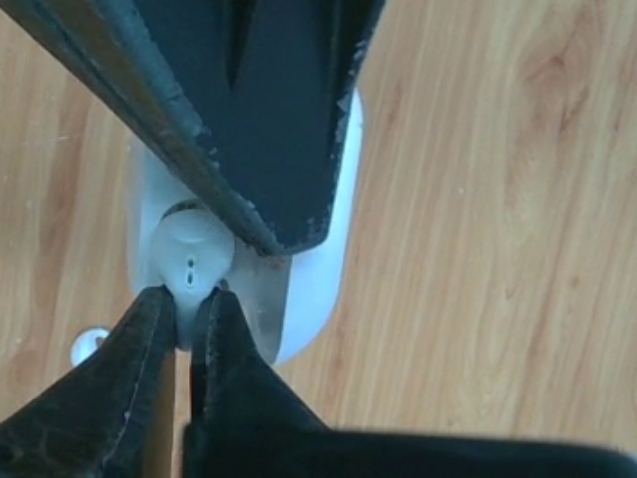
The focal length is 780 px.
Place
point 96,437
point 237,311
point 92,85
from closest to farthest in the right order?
1. point 96,437
2. point 92,85
3. point 237,311

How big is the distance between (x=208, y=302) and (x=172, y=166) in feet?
0.092

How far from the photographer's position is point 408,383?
49.0cm

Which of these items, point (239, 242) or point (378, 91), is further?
point (378, 91)

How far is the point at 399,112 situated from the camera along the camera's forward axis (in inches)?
17.77

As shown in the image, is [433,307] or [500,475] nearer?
[500,475]

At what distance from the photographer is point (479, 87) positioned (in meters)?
0.473

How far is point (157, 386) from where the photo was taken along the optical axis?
9.9 cm

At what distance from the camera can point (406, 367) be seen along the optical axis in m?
0.487

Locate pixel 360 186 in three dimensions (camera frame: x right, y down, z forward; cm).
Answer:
(2.2, -3.0, 44.8)

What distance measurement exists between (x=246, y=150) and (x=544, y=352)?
462mm

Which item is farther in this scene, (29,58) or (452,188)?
(452,188)

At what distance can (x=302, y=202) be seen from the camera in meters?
0.123

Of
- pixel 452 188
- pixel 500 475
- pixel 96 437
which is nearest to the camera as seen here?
pixel 500 475

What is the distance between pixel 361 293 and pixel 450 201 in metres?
0.078

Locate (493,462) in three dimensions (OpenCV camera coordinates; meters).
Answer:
(0.007, 0.010, 0.035)

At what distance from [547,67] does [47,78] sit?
301 millimetres

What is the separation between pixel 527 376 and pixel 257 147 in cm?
45.7

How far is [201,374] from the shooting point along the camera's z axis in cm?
10.1

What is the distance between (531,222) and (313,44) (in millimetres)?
417

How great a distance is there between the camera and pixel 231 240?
0.452ft

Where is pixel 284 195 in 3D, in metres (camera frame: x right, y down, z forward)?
(-0.006, -0.007, 0.119)

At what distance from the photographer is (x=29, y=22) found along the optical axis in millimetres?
96
